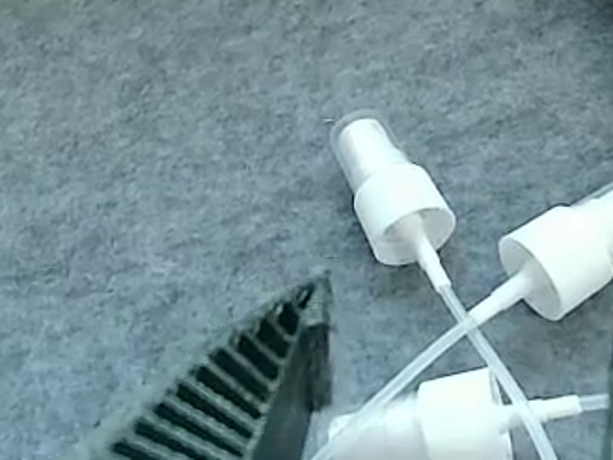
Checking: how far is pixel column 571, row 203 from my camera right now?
The camera is 21.9 centimeters from pixel column 571, row 203.

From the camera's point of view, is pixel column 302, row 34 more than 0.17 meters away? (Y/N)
Y

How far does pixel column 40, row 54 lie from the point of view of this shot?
I'd estimate 31.1 centimeters.

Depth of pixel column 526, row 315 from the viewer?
Maybe 20.8 centimeters.

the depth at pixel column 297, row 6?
28.5 centimeters or so.

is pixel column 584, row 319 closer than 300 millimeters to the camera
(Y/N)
Y

